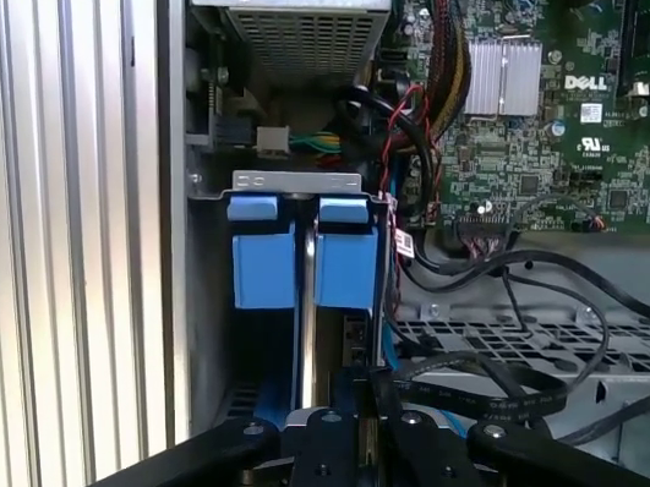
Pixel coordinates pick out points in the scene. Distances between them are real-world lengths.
[request] Distance from point (198,5) to point (514,202)?
[reply] Close to 23.0 centimetres.
[request] Distance from point (640,449) to point (633,151)?
[reply] Close to 18.0 centimetres.
[request] Distance from point (409,425) to point (320,333)?
[reply] Close to 7.8 centimetres.
